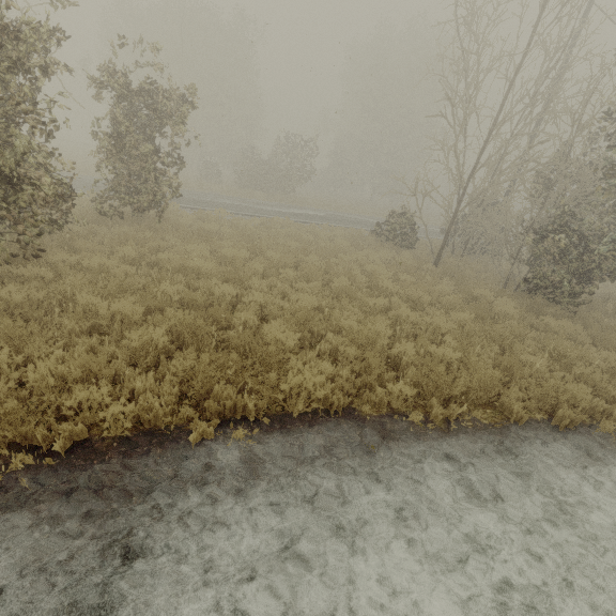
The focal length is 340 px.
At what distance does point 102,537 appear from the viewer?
3044 millimetres

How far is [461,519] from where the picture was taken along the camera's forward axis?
4.03 m

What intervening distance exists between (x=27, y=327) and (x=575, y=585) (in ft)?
26.5

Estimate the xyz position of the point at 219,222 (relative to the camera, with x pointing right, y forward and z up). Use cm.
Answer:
(-370, 1420, 354)

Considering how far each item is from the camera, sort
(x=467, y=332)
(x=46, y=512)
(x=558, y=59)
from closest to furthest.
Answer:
(x=46, y=512), (x=467, y=332), (x=558, y=59)

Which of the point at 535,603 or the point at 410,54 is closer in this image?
the point at 535,603

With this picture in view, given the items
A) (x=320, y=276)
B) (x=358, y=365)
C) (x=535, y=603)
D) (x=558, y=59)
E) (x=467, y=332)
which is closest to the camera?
(x=535, y=603)

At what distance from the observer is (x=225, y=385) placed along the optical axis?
4532 millimetres

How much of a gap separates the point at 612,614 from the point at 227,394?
463 centimetres

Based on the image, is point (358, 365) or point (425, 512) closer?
point (425, 512)

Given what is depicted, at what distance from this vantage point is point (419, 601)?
3192mm

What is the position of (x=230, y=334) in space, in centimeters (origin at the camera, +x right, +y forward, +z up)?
(-142, 618, -48)

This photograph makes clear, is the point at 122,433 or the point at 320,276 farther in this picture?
the point at 320,276

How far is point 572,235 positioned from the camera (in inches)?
400

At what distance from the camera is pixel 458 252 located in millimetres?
17663

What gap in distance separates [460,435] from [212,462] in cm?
367

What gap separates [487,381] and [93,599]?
18.9ft

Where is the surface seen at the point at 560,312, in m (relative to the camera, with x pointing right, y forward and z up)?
(7.82, 10.82, -0.15)

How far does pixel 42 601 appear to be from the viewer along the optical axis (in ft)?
8.51

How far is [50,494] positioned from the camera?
326 centimetres

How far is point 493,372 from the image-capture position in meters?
5.61
